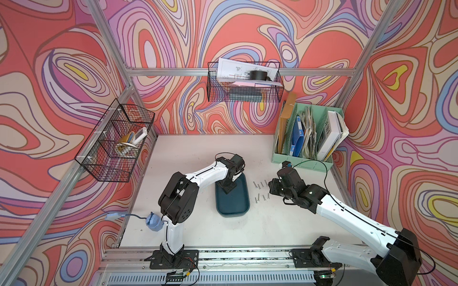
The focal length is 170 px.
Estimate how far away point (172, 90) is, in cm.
101.4
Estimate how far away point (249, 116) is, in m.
1.17
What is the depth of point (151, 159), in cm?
111.2
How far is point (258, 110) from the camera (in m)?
1.13
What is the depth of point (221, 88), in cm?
101.3
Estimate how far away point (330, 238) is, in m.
0.66
